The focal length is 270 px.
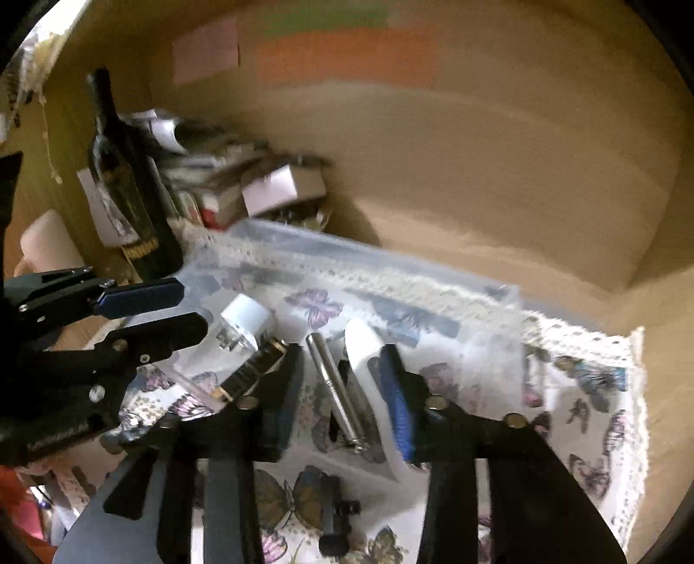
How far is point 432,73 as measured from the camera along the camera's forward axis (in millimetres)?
183

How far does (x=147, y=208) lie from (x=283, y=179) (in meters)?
0.167

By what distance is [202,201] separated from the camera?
27.2 centimetres

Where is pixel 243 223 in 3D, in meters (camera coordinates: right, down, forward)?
(-0.094, -0.063, 0.245)

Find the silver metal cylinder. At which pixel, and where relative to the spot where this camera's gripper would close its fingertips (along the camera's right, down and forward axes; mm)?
[334,382], offset (-5, 35, 66)

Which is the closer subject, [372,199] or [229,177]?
[229,177]

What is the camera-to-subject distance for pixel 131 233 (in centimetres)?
23.8

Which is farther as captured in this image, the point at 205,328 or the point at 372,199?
the point at 372,199

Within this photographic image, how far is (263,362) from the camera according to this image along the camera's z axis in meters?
0.204

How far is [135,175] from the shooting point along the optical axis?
0.213 m

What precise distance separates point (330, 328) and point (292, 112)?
0.252 m

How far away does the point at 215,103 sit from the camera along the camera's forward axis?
287 mm

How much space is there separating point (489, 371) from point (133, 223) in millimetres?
399

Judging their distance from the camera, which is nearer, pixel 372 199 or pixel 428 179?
pixel 428 179

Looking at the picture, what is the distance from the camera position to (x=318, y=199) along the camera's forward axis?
311 mm

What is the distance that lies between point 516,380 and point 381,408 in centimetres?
13.4

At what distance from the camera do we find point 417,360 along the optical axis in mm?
219

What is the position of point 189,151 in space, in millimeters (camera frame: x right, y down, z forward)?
(-170, -154, 238)
